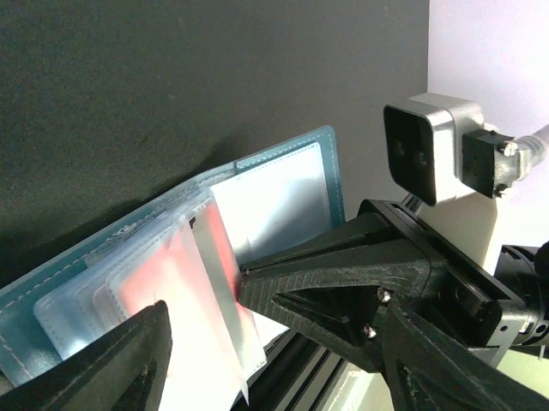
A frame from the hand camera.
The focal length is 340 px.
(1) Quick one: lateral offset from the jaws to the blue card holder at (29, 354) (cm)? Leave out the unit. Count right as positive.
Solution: -6.3
